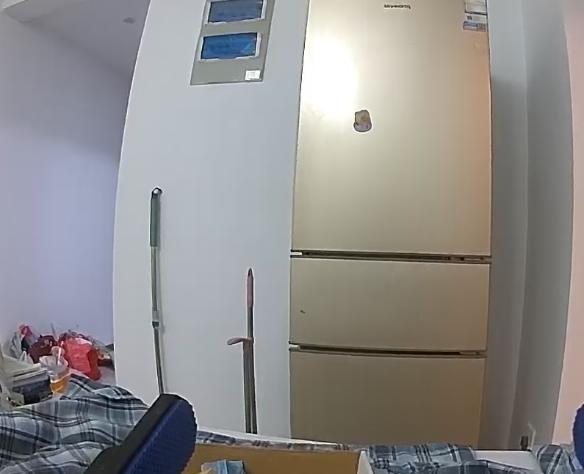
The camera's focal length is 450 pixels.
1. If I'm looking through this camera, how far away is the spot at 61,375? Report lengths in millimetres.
The spot at 61,375 sits about 2422 mm away.
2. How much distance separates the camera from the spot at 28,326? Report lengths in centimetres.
That's 276.3 cm.
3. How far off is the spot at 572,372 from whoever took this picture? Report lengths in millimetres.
The spot at 572,372 sits about 1065 mm away.
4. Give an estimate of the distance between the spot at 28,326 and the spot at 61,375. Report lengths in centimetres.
60.5 cm
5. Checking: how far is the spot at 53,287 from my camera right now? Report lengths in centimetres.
It's roughly 305.0 cm from the lens.
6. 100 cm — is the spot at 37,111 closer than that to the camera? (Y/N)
N
